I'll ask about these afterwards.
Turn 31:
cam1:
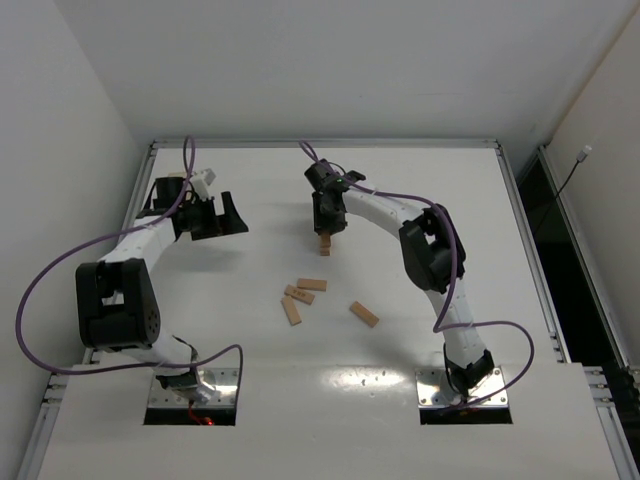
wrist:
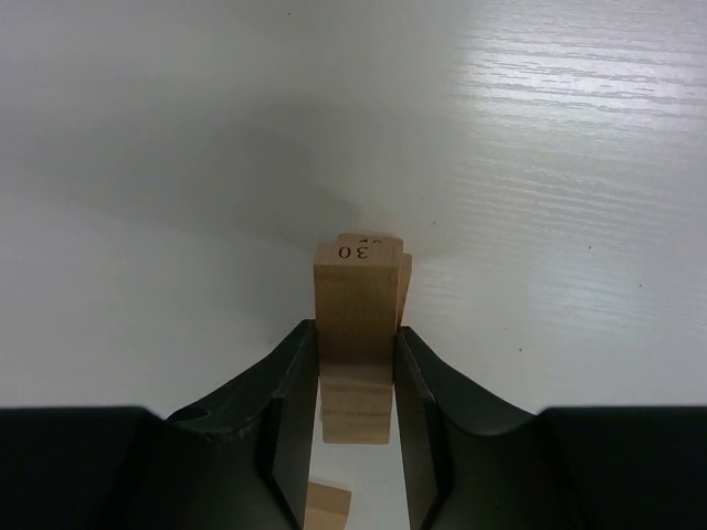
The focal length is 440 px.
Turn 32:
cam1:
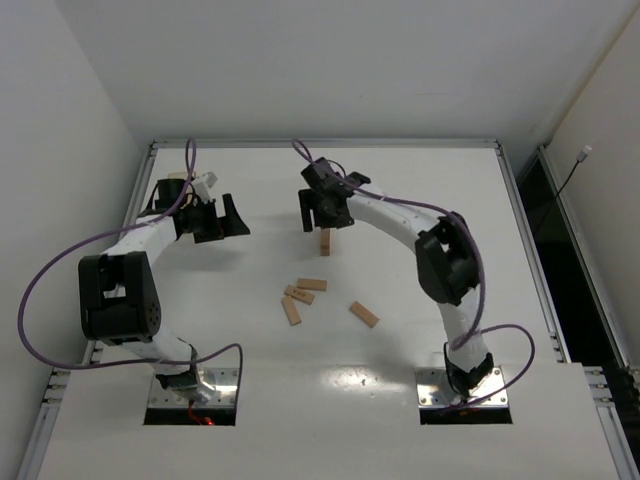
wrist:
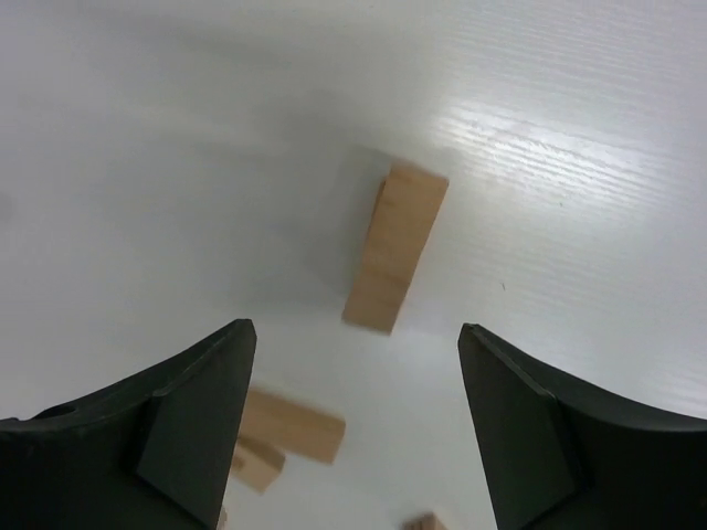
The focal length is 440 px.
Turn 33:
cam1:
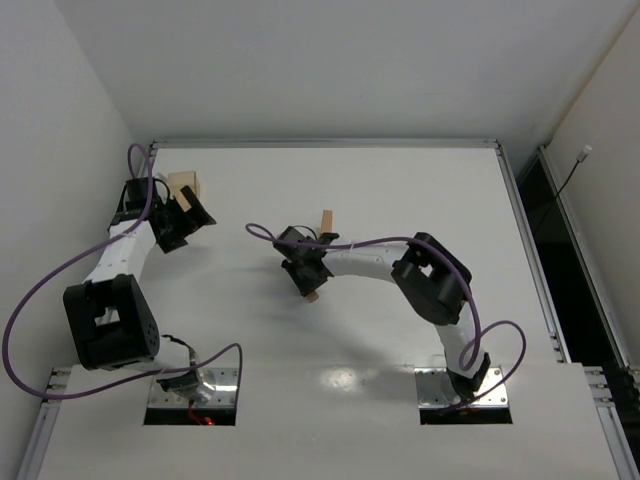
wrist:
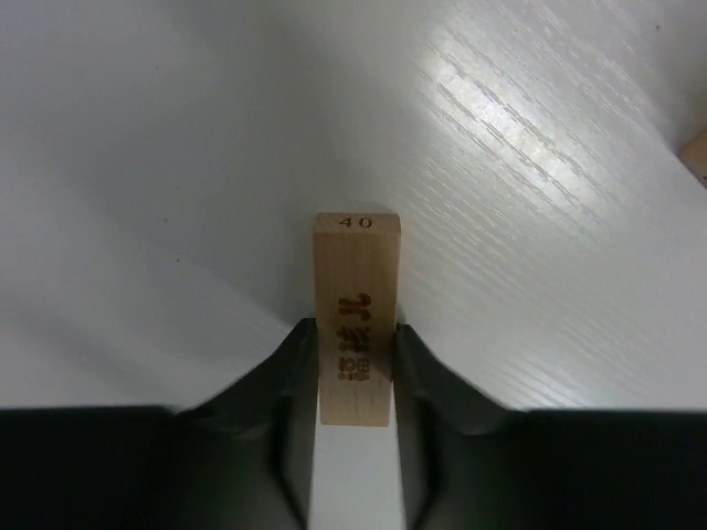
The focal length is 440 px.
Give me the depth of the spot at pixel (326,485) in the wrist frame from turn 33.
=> 190 mm or so.
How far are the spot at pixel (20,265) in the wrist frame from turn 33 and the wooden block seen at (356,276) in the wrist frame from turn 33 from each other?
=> About 112 mm.
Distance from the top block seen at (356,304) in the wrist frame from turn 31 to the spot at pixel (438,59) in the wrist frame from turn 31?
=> Best guess: 81 mm.
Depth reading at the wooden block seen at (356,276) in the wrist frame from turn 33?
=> 123 mm.
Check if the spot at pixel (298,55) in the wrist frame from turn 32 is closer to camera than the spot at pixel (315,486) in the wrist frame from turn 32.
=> Yep.
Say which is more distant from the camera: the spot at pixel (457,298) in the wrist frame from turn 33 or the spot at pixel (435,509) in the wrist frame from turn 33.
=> The spot at pixel (457,298) in the wrist frame from turn 33 is more distant.
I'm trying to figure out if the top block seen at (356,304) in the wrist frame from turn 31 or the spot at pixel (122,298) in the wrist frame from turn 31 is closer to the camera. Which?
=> The top block seen at (356,304) in the wrist frame from turn 31 is in front.
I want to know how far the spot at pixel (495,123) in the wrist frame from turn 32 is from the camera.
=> Roughly 203 mm from the viewpoint.
